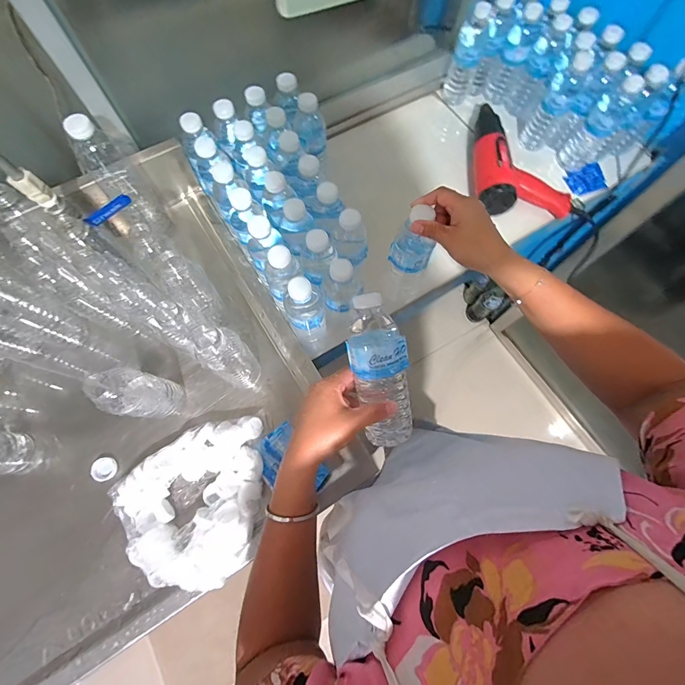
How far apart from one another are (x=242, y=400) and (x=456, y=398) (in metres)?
1.13

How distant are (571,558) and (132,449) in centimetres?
54.6

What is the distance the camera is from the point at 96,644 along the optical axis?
43.0cm

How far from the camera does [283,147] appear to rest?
53.0cm

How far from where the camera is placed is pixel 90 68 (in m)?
0.46

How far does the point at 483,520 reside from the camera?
21.8 cm

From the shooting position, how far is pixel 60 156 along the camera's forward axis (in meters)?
0.54

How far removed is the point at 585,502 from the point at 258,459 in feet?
1.29

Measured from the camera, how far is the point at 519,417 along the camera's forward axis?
1434 millimetres

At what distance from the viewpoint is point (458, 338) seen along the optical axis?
148.3 cm

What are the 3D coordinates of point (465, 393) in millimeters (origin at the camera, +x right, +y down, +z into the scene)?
(528, 218, 1455)

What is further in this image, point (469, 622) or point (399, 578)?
point (399, 578)

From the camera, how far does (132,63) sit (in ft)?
2.05

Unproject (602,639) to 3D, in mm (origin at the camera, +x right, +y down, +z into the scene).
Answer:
(125, 143, 163)

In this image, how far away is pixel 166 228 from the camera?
61.9cm

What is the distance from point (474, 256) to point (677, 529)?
297 mm

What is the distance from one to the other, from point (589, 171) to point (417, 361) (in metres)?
0.87

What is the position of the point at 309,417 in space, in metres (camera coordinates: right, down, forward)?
(-0.035, 0.081, 0.364)

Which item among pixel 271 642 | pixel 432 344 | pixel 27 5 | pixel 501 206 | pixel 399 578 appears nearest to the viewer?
pixel 399 578

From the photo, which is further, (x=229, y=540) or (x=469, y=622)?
(x=229, y=540)

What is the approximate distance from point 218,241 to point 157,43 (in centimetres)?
40.0

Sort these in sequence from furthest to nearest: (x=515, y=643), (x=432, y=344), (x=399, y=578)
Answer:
(x=432, y=344) → (x=399, y=578) → (x=515, y=643)

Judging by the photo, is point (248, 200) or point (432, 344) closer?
point (248, 200)
